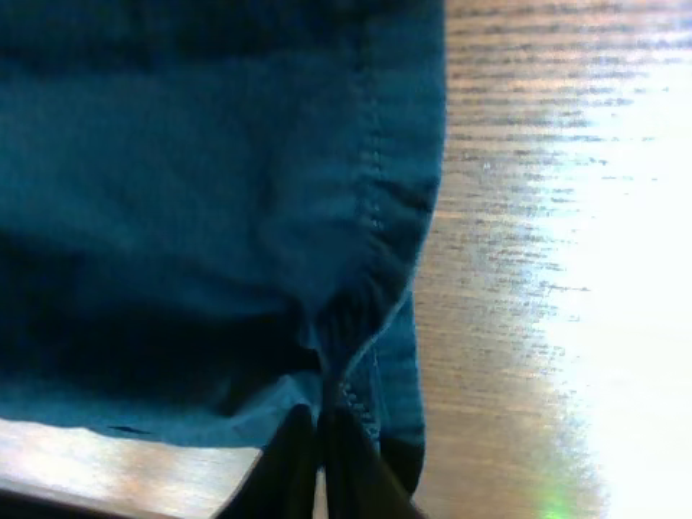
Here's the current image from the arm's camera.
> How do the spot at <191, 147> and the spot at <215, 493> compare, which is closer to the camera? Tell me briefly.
Going with the spot at <191, 147>.
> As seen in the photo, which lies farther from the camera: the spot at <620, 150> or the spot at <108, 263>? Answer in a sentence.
The spot at <108, 263> is further.
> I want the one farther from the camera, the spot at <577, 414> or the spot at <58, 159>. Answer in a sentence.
The farther one is the spot at <577, 414>.
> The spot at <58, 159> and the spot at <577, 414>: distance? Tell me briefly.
Roughly 135 mm in a straight line.
